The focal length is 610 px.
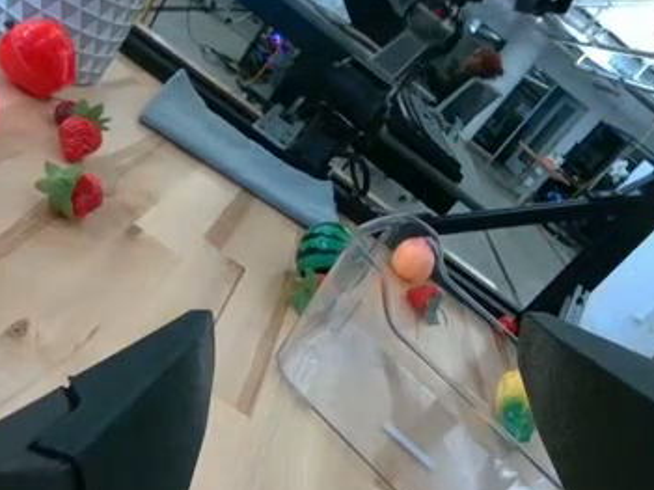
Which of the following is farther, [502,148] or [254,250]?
[502,148]

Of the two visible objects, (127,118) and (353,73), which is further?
(353,73)

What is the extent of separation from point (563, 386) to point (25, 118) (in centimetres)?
36.1

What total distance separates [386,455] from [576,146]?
12.230 ft

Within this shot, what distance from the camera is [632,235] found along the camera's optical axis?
73.8 centimetres

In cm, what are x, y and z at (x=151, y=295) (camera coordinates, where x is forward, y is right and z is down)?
(31.2, -9.1, 2.6)

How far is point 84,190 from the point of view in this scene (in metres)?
0.33

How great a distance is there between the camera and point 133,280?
1.026 feet

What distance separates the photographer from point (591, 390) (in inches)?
3.34

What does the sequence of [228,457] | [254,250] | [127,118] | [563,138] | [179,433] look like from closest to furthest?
[179,433] → [228,457] → [254,250] → [127,118] → [563,138]

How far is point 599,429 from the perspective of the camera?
83 millimetres

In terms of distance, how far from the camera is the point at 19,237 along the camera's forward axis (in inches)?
11.31

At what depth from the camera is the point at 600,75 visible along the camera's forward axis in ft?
12.45

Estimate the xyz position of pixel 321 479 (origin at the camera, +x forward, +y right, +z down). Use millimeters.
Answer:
(288, -3, 111)

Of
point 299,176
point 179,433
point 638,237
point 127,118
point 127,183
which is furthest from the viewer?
point 638,237

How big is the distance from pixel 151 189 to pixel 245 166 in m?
0.12

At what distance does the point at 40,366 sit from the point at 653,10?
4.53m

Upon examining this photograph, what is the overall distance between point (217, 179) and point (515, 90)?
365.3 cm

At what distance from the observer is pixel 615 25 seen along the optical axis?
13.104 feet

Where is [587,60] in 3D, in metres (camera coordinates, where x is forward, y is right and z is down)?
(3.870, 1.675, -1.188)

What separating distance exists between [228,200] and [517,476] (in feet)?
0.88

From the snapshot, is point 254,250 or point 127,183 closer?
point 127,183

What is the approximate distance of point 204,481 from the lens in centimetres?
24.8
